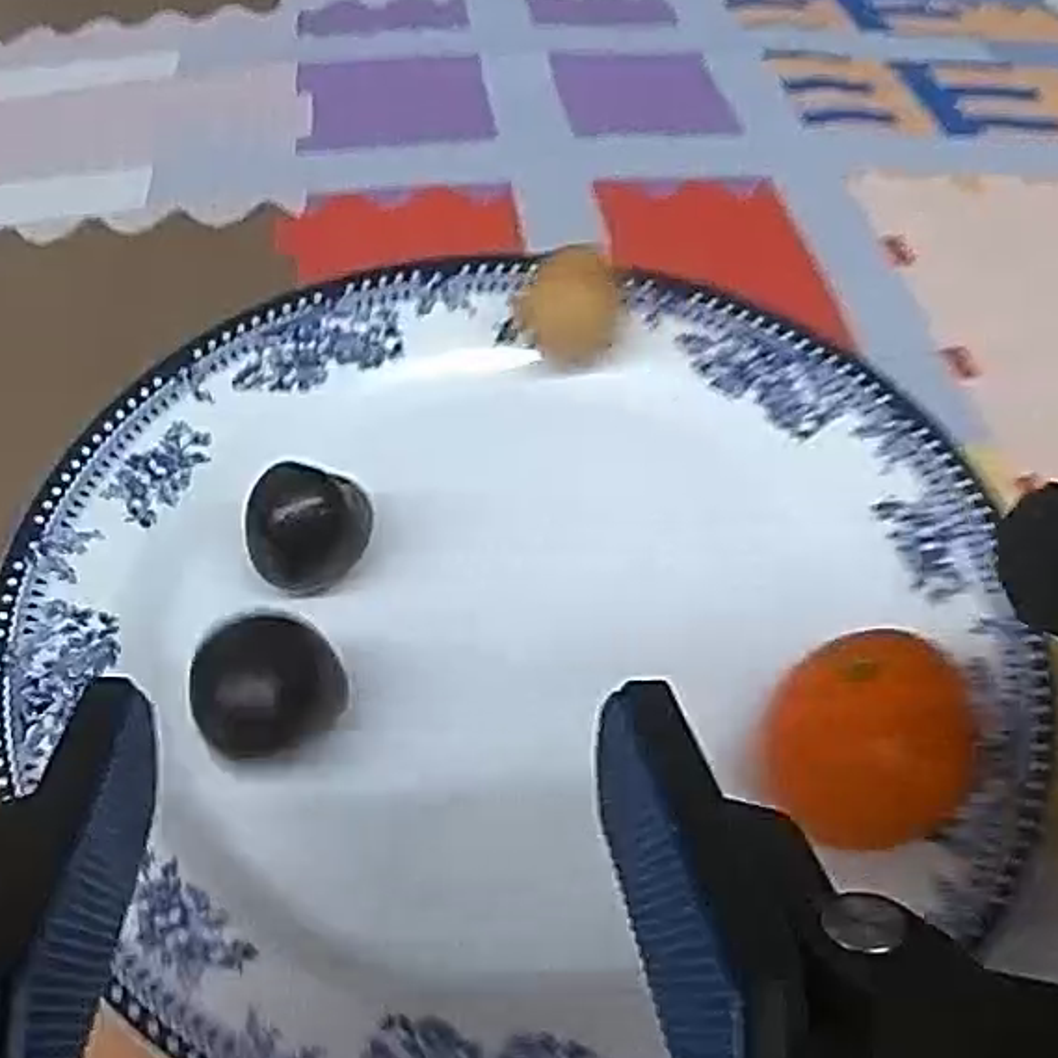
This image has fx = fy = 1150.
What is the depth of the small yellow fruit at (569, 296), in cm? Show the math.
Real size ~ 3.1 cm
Opposite edges: (569, 246), (569, 367)
Size in pixels = 367 - 246 = 121 px
Depth = focal length * real size / size in pixels = 1150 * 3.1 / 121 = 29.5 cm
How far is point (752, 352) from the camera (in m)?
0.272
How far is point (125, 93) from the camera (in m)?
0.405
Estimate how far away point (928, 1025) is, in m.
0.064
